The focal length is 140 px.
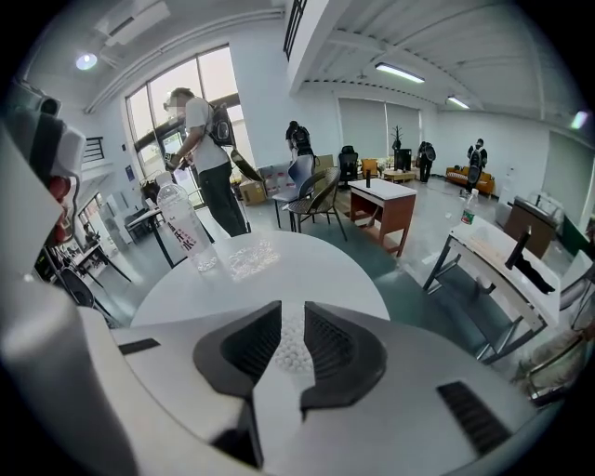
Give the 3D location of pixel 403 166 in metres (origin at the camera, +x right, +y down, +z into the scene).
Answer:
(3.233, -2.056, 3.336)

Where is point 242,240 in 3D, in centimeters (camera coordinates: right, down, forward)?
(-15.2, 1.3, 38.4)

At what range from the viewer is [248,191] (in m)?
2.956

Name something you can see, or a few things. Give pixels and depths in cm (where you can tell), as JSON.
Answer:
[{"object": "lid", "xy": [248, 257], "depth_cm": 31.9}, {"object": "clear water bottle", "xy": [185, 229]}]

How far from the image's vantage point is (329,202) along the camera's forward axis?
1.210 m

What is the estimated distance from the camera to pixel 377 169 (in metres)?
3.239

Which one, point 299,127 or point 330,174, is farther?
point 299,127

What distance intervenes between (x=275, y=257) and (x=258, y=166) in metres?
3.638

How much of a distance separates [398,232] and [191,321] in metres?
2.157

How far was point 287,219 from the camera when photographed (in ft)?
7.110

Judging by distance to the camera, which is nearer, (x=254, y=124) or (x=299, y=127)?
(x=299, y=127)

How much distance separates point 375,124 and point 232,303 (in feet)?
17.045

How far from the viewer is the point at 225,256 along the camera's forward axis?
0.335 m

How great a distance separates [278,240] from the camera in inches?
14.25

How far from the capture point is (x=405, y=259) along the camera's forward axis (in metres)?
1.349

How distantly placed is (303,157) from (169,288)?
1.756m

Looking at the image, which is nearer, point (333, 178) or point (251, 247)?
point (251, 247)

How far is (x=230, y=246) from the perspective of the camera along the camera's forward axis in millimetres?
368
